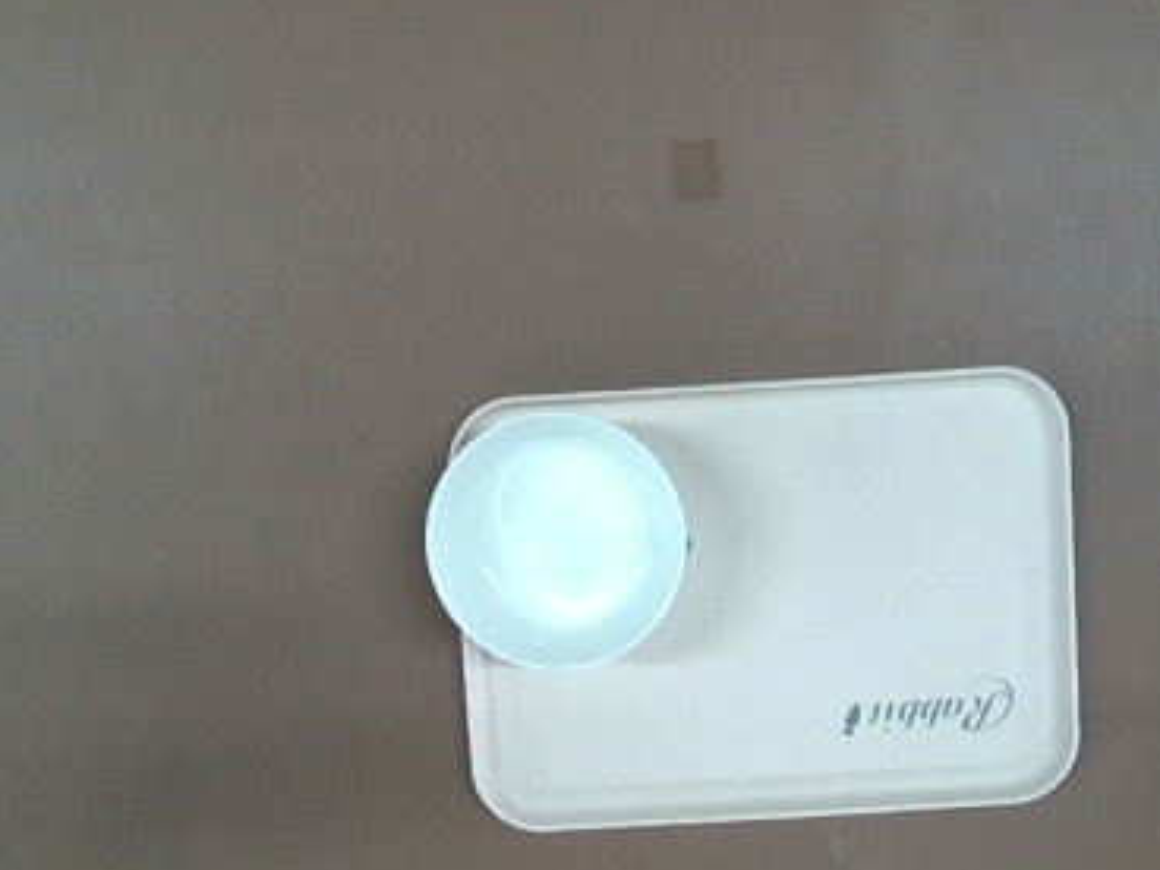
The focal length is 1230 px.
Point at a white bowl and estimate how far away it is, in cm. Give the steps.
Position in the image: (556, 521)
Edge pixels: (427, 539), (685, 539)
Span in the image = 685 − 427 = 258 px
Actual span ≈ 12.1 cm
Distance from the camera = focal length × actual span ÷ span in the image = 1230 × 12.1 ÷ 258 = 57.7 cm
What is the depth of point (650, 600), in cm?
57.9
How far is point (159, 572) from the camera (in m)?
0.616
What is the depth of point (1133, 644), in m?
0.614
